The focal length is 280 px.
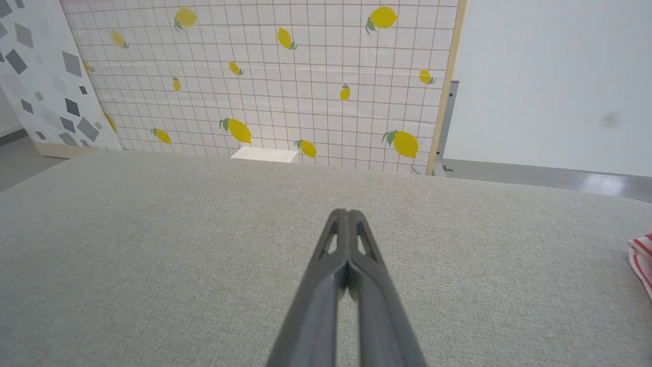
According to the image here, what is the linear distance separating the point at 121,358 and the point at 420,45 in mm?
861

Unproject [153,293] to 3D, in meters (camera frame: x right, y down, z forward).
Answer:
(-0.156, 0.100, 0.254)

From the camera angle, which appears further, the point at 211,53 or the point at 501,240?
the point at 211,53

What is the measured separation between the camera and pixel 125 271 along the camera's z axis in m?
0.277

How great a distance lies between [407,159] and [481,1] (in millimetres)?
516

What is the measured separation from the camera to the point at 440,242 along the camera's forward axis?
11.71 inches

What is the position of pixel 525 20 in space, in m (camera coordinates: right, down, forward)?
(0.600, -0.492, 0.816)

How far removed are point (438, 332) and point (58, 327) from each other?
0.315 metres

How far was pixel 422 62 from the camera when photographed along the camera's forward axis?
30.95 inches

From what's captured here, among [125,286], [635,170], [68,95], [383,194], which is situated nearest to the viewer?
[125,286]

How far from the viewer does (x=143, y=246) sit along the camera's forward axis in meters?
0.305

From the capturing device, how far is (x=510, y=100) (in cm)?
93.7

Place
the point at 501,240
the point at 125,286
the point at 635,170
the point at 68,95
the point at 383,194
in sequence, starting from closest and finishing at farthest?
the point at 125,286
the point at 501,240
the point at 383,194
the point at 635,170
the point at 68,95

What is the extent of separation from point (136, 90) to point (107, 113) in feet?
0.681

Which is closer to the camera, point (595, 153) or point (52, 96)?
point (595, 153)

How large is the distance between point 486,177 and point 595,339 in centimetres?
99.5

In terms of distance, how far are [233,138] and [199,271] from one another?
863 mm

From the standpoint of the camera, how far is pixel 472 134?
1026 mm

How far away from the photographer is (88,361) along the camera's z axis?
0.208m

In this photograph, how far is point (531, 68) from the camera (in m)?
0.874

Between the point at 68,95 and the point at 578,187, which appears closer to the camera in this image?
the point at 578,187

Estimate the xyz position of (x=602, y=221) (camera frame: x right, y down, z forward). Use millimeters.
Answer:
(350, 48, 331)

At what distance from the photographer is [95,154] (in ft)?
1.870
